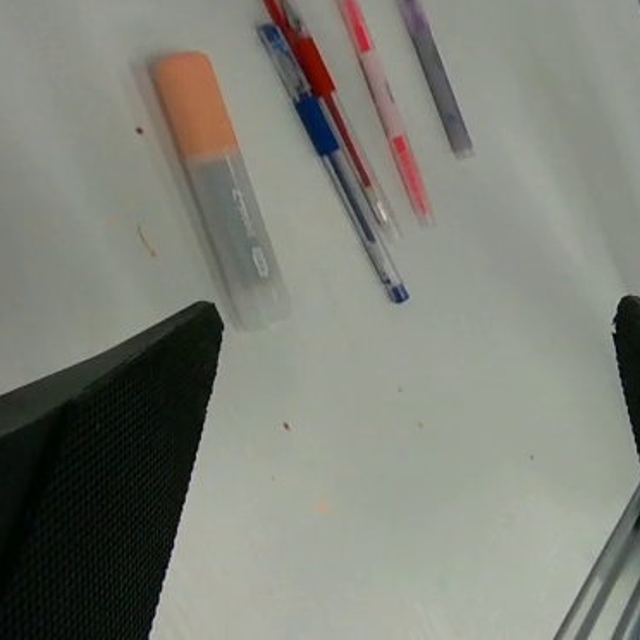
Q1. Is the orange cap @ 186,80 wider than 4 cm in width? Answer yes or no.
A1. No

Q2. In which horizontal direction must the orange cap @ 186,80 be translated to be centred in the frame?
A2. Right

